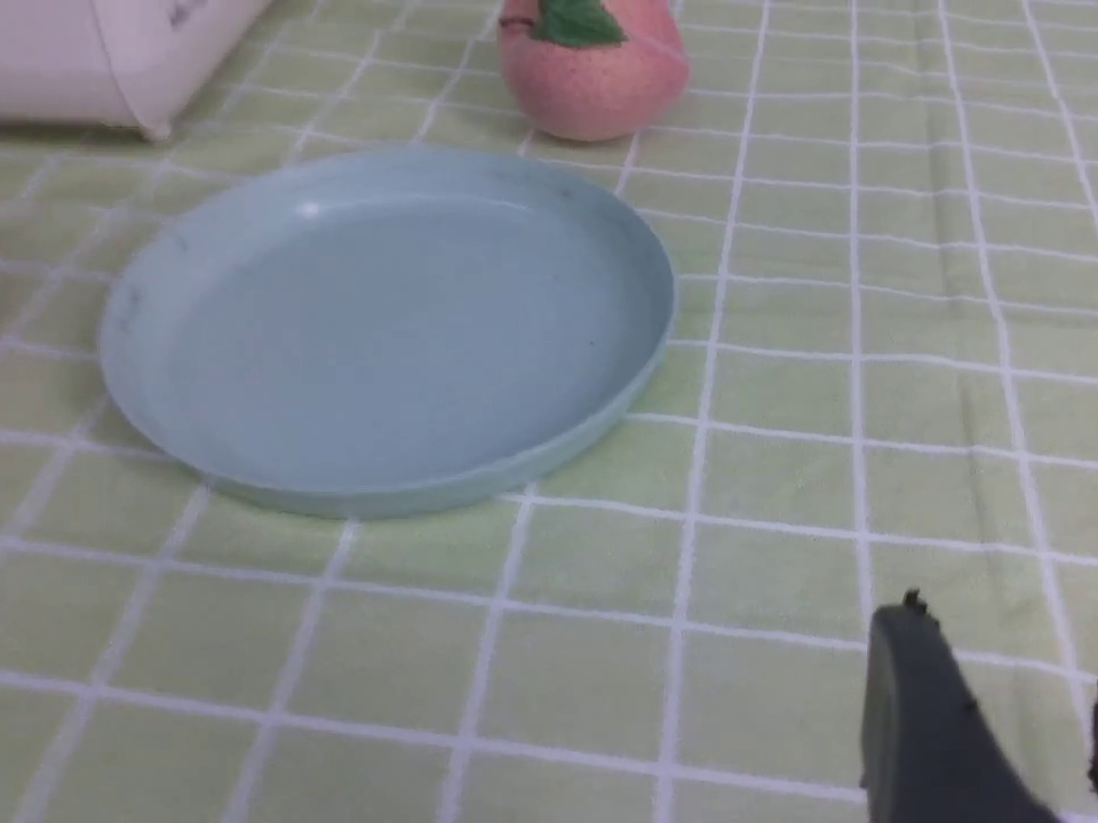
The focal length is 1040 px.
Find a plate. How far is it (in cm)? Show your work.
Position in the image: (387, 324)
Endpoints: (101, 364), (674, 301)
Span in pixels = √((674 − 101)² + (364 − 301)²) = 576 px
True span ≈ 18.0 cm
Depth = focal length × true span / span in pixels = 1040 × 18.0 / 576 = 32.5 cm
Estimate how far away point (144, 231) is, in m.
0.409
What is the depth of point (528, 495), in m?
0.302
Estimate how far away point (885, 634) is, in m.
0.102
